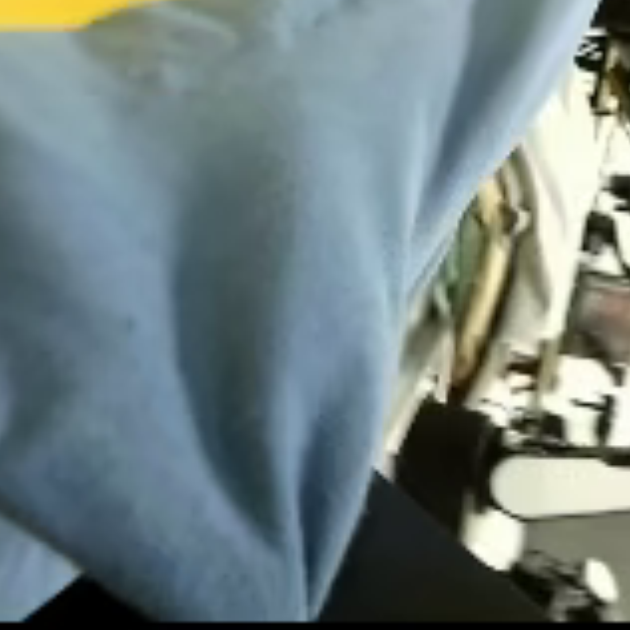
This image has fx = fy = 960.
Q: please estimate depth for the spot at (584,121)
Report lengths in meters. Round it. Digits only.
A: 1.01
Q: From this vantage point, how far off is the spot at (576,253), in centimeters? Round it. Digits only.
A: 104
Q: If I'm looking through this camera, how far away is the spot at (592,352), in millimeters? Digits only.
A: 3266
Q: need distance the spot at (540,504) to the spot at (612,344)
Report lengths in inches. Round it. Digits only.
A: 98
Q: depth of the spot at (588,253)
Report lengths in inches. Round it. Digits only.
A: 117
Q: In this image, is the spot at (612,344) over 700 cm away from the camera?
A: no
